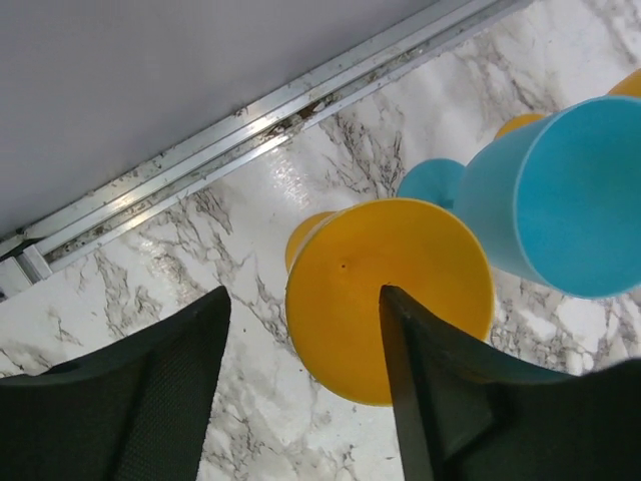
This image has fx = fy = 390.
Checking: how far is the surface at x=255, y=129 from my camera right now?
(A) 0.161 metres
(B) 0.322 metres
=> B
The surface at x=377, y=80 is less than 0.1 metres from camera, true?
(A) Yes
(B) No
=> B
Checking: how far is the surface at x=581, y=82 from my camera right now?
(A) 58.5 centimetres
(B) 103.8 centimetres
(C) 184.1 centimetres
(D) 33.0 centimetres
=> D
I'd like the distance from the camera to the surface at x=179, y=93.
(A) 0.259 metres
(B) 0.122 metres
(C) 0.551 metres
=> A
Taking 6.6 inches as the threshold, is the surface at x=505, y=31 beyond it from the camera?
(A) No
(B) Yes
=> B
